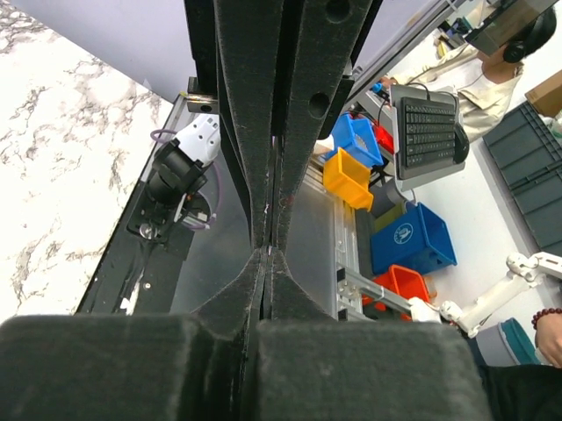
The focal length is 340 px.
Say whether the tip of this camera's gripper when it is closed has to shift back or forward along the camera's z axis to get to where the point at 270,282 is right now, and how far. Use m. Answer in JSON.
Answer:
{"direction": "back", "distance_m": 0.046}

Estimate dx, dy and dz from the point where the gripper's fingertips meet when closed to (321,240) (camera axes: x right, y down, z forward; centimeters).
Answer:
(10.6, 4.9, 74.1)

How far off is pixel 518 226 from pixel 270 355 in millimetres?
2501

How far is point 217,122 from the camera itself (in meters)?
0.512

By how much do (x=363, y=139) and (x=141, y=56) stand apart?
2.476ft

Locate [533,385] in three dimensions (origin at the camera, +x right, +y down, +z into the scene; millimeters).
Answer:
(635, 434, 864)

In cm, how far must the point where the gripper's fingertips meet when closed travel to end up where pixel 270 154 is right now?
4.5

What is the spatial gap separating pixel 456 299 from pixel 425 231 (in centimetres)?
49.4

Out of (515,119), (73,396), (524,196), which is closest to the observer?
(73,396)

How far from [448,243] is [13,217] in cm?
240.5

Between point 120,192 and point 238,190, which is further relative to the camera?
point 120,192

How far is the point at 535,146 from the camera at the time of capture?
2.146 m

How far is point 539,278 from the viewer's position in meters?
0.813

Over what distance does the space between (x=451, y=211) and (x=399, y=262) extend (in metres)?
0.642

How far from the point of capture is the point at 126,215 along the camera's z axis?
0.584m

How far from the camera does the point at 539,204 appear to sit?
198.3 centimetres

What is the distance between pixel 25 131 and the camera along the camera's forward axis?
54.2cm

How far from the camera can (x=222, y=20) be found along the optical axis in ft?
0.316

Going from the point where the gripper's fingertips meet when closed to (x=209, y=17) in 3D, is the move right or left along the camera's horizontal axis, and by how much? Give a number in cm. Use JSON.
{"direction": "left", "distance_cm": 2.0}

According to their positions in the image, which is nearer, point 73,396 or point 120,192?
point 73,396

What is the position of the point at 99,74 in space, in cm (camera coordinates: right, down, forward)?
(-37.6, -28.8, 69.7)

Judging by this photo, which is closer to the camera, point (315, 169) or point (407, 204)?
point (315, 169)

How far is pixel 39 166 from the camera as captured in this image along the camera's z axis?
0.530 m

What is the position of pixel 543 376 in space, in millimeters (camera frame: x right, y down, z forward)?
(665, 414, 869)

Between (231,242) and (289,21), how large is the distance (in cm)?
61.6

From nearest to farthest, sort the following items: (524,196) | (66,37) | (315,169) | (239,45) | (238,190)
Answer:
1. (239,45)
2. (238,190)
3. (66,37)
4. (315,169)
5. (524,196)

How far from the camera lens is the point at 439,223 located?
2.450m
